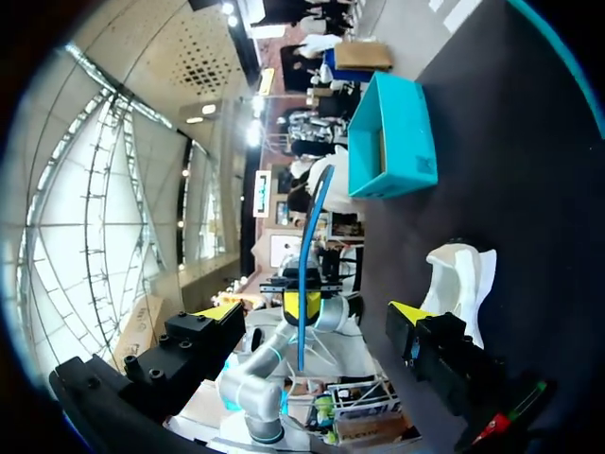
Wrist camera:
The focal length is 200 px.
1. Which object lies further away from the lens, the surface at (172,165) or the surface at (358,223)?
The surface at (172,165) sits farther back.
2. If I'm looking through this camera, how far away is the shoe seen at (458,279)? Answer in metres.
Looks like 0.24 m.
3. From the camera, how far is the surface at (337,255)? Answer in metres.
The depth is 1.52 m.
4. How far is the surface at (286,84) from me, looking through this camera? Answer in metres.
The camera is 4.69 m from the surface at (286,84).
5. distance camera the surface at (217,268)
Answer in metres.
Maybe 6.54 m.
6. Quick check: how far is the surface at (172,165) from the shoe seen at (458,279)? Answer in metres.
It's about 6.70 m.
